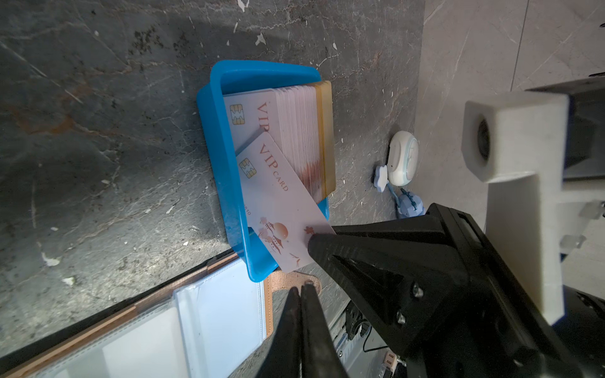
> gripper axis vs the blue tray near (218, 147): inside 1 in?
No.
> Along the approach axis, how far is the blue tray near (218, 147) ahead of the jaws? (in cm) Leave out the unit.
5.6
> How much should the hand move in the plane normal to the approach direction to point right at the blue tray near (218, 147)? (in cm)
left by 4.9, up by 4.9
